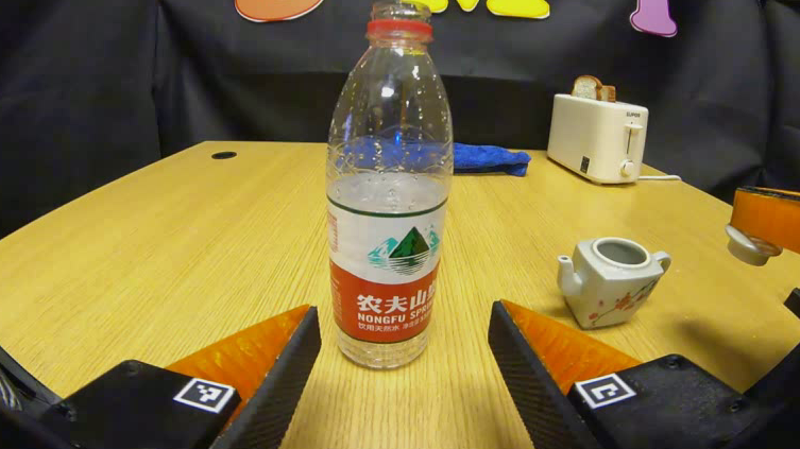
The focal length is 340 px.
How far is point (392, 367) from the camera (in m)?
0.175
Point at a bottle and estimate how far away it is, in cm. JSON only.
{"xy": [389, 158], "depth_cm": 13.6}
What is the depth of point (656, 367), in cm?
6.5
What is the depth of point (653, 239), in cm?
33.7
